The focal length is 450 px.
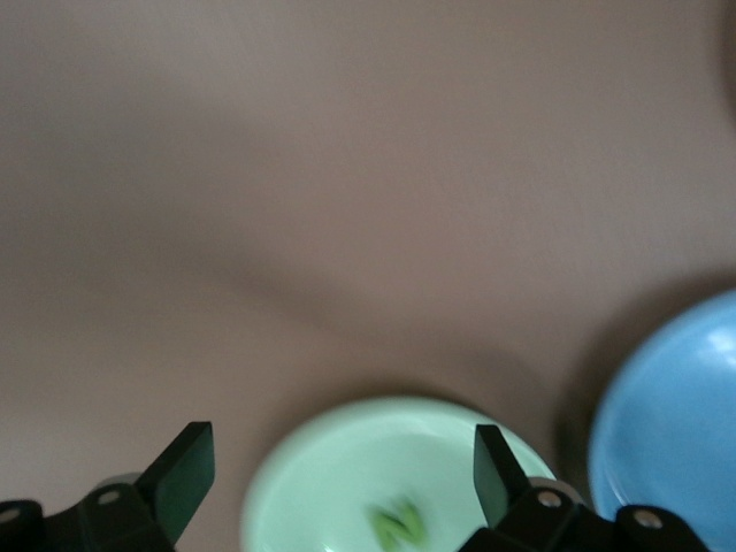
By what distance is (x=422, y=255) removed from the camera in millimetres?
258

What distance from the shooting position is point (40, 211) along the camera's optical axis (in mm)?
264

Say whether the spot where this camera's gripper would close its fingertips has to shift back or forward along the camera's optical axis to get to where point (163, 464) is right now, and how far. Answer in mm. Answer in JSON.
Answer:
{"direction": "back", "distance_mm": 43}

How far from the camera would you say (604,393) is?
10.63 inches

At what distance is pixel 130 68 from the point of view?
0.24m

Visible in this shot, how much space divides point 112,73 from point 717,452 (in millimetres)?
418

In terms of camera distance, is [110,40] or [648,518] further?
[110,40]

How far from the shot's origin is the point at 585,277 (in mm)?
256

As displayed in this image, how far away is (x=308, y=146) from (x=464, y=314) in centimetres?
13.1

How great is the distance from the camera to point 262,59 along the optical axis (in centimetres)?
24.0

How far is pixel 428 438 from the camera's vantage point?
0.28 metres

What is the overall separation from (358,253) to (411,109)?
0.08 metres

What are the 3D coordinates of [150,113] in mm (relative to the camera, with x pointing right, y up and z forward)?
(-125, 94, 249)

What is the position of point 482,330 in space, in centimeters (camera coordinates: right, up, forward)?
(6.6, -3.0, 26.5)

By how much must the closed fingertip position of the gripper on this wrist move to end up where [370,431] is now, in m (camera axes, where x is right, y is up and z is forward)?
(0.010, -0.031, 0.112)

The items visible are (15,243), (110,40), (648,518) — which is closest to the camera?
(648,518)

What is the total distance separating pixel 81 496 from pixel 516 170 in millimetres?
355

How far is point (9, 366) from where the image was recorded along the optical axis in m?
0.29

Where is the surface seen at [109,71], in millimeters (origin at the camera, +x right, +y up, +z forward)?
(-146, 116, 245)

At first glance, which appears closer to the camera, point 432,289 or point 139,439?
point 432,289

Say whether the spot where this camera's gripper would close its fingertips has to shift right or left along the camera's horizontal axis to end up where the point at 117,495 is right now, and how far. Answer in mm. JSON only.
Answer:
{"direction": "left", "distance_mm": 50}

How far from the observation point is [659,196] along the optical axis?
24.5 cm

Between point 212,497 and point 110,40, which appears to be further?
point 212,497

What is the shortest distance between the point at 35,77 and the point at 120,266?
113 mm

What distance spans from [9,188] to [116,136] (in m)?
0.07

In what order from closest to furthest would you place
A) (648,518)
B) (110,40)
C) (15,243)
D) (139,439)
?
(648,518), (110,40), (15,243), (139,439)

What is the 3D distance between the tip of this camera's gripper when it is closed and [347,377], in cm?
11.2
